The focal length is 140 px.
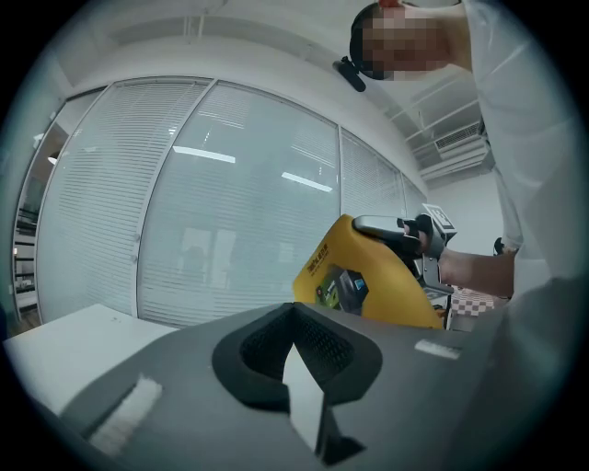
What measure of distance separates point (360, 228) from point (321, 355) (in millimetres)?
164

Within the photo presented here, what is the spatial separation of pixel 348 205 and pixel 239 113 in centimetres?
94.4

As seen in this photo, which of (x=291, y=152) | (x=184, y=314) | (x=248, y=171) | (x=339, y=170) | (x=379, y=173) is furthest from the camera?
(x=379, y=173)

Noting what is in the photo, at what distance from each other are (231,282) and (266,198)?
0.453 meters

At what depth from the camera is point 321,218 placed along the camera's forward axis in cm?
82.7

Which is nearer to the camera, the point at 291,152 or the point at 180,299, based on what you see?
the point at 180,299

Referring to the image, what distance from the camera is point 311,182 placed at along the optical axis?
82.6 centimetres

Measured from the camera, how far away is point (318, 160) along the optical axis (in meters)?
0.875

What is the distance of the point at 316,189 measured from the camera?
83.5 centimetres

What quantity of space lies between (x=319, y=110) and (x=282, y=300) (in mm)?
1463

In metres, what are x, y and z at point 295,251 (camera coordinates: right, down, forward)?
(0.007, 0.089, 0.738)

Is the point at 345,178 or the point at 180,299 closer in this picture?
the point at 180,299

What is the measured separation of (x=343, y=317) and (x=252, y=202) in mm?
678

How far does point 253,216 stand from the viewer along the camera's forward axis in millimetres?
667

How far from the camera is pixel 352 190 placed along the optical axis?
0.968m

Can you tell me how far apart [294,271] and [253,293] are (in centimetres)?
23.4

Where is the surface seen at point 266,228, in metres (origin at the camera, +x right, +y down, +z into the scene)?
(-0.142, -0.032, 0.688)

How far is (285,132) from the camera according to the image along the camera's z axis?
794 mm

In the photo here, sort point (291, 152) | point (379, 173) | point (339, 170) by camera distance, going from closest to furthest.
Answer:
point (291, 152) → point (339, 170) → point (379, 173)

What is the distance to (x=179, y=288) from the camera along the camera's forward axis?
491 mm

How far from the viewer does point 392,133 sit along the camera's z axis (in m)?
1.547

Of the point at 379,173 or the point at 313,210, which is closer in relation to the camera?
the point at 313,210

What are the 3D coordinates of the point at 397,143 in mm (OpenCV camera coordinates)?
(1503, -1340, 1548)
